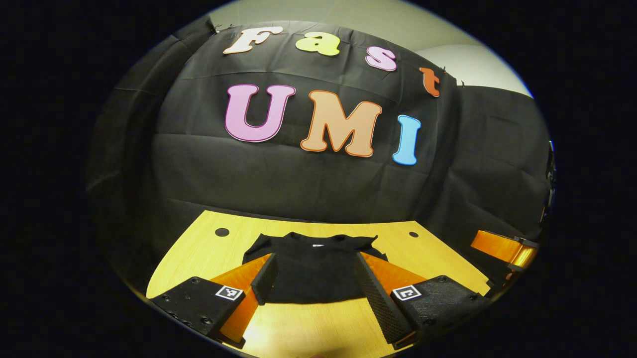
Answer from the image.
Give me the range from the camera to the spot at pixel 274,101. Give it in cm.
55.1
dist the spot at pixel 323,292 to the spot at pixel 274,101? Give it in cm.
73.2
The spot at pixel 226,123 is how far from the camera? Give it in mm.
543
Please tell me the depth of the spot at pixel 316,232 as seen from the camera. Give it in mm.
558
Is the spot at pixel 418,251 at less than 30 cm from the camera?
No.
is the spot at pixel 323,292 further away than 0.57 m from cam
No.
